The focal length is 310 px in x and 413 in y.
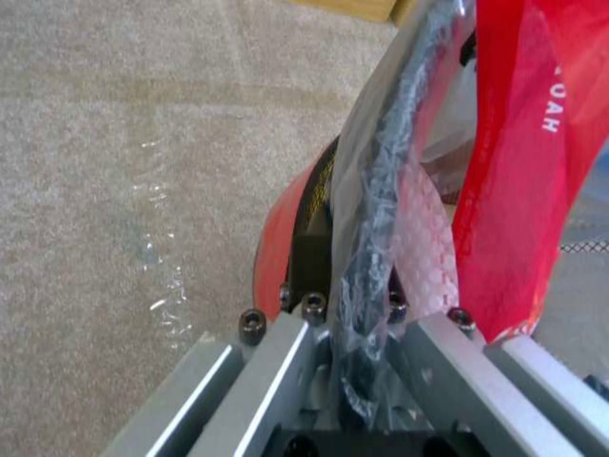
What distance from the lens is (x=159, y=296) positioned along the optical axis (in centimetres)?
37.9

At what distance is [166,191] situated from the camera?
0.436 metres

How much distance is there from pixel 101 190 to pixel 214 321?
0.196m

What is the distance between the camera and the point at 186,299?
39.0 cm

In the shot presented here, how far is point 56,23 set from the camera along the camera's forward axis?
45.0 cm

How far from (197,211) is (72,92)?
8.33 inches

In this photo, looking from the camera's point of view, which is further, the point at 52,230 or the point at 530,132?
the point at 52,230

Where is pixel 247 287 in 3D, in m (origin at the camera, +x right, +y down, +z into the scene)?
(-0.077, 0.062, 0.428)

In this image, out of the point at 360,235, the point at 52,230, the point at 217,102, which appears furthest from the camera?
the point at 217,102

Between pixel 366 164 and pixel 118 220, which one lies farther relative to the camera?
pixel 118 220

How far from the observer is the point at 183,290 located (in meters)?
0.394

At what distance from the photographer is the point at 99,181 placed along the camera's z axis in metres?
0.405

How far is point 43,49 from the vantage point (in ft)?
1.405

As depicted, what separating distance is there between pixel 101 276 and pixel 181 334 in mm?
106

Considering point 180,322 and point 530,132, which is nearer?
point 530,132

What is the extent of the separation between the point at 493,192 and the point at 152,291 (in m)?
0.377

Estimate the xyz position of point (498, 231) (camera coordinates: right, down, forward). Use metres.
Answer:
(0.070, 0.001, 0.110)

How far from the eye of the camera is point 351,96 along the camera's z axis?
69.8 centimetres

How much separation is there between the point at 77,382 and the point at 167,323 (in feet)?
0.308

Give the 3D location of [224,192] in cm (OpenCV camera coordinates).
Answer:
(-11.9, -4.1, 47.2)

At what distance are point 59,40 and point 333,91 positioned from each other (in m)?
0.478

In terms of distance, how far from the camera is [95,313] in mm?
346

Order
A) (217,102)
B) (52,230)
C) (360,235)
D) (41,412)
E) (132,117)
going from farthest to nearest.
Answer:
(217,102), (132,117), (52,230), (41,412), (360,235)
